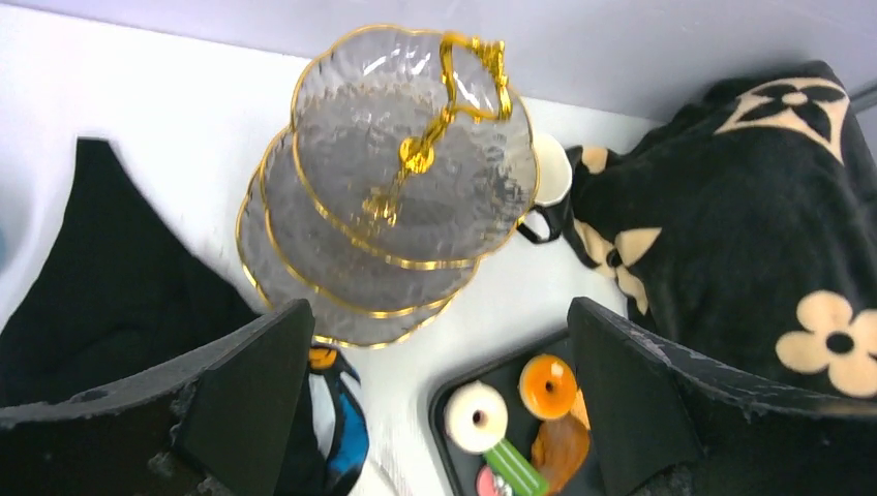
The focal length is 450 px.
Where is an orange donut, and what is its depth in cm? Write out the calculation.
Pixel: (546, 386)
Edges: (548, 354), (548, 419)
Size in the image = 419 - 354 = 65 px
True size ≈ 7.0 cm
Depth = focal length * true size / size in the image = 450 * 7.0 / 65 = 48.5 cm
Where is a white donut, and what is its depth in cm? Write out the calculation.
Pixel: (476, 412)
Edges: (454, 392), (498, 443)
Size in the image = sqrt((498 - 454)^2 + (443 - 392)^2) = 67 px
True size ≈ 7.1 cm
Depth = focal length * true size / size in the image = 450 * 7.1 / 67 = 47.7 cm
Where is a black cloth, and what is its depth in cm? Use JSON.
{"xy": [726, 216], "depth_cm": 48.7}
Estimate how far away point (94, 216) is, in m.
0.399
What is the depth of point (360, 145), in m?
0.274
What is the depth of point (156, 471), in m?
0.068
